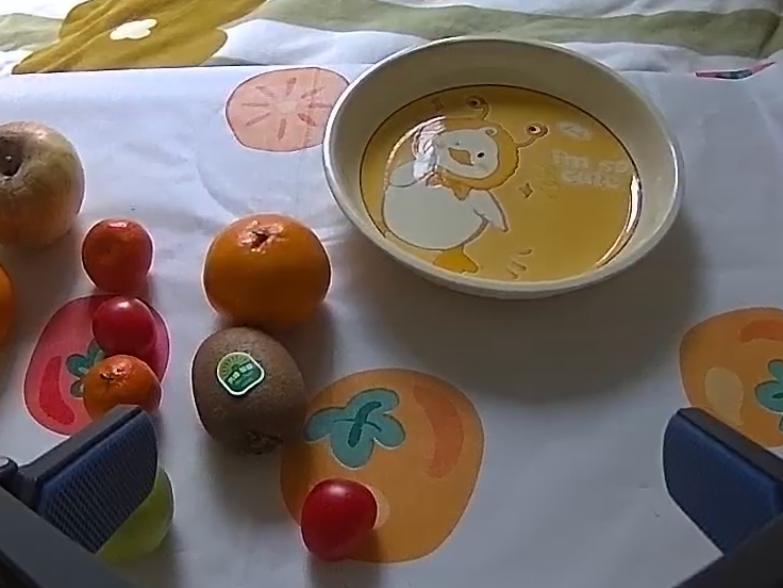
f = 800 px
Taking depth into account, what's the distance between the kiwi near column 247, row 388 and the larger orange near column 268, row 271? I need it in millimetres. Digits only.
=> 59
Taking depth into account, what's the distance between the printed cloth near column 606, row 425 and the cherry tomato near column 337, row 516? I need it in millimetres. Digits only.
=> 136
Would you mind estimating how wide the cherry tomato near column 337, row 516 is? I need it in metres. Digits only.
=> 0.031
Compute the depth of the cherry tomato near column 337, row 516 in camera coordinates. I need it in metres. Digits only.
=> 0.307
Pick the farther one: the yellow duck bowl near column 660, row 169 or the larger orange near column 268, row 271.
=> yellow duck bowl
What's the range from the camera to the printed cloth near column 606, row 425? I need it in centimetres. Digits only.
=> 36.0
